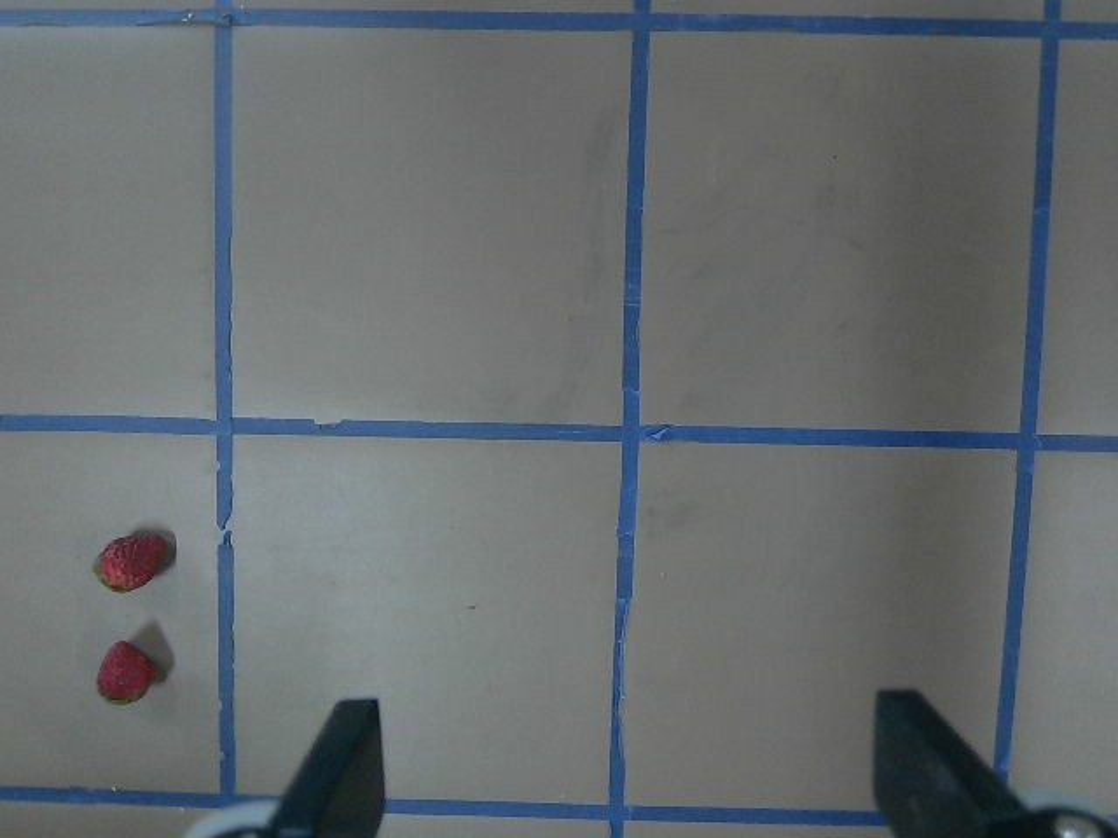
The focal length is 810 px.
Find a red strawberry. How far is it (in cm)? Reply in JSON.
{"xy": [126, 673], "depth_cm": 47.1}
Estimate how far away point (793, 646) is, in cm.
48.8
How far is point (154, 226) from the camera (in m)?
0.47
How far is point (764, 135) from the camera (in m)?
0.46
